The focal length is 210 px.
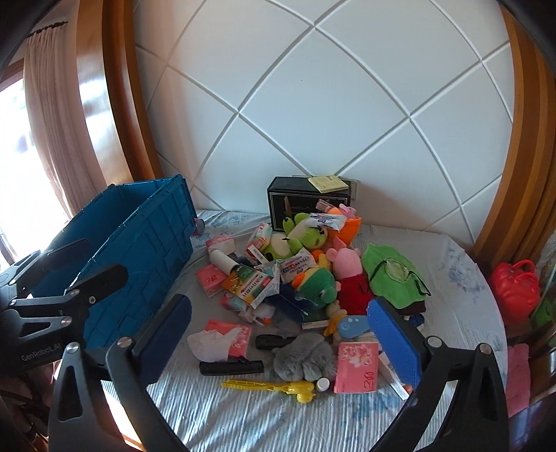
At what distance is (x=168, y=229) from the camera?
544 mm

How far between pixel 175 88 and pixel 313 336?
99.0 centimetres

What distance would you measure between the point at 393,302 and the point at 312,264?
236mm

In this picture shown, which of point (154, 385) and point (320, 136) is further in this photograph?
point (320, 136)

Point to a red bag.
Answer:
(514,289)

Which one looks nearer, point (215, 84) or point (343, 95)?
point (343, 95)

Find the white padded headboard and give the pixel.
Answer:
(330, 104)

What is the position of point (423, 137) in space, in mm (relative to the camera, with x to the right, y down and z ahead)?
(493, -331, 544)

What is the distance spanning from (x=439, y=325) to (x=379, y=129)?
63.3 cm

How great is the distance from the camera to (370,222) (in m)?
0.818

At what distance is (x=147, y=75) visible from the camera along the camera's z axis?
618 mm

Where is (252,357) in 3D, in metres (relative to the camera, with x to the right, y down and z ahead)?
(-0.060, 0.294, 0.455)

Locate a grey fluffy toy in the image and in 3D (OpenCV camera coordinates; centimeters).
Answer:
[302,358], at (5.2, 25.2, 38.6)

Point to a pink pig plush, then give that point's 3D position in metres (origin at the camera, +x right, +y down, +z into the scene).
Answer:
[348,268], at (0.175, 0.081, 0.508)

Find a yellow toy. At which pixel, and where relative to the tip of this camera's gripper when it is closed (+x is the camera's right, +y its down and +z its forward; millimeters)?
(271, 386), offset (-14, 282, 242)

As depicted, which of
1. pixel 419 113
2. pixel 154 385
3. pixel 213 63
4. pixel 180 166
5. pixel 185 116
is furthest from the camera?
pixel 180 166

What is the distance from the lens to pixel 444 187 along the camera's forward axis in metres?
0.616

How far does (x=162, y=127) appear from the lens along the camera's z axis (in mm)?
783

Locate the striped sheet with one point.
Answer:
(261,421)

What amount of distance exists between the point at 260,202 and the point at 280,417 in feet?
2.596

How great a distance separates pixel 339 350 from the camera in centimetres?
39.5

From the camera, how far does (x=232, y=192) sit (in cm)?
92.2

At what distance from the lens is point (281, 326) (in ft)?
1.697
